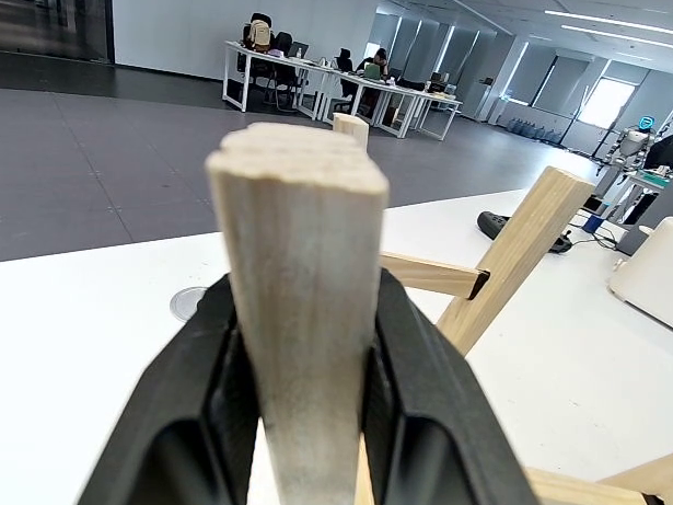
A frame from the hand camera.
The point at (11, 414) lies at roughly 0.22 metres from the camera.
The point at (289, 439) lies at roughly 0.08 metres from the camera.
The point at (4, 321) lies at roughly 0.28 metres from the camera.
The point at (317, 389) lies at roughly 0.07 metres from the camera.
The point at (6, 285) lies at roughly 0.31 metres from the camera.
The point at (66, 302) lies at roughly 0.31 metres from the camera.
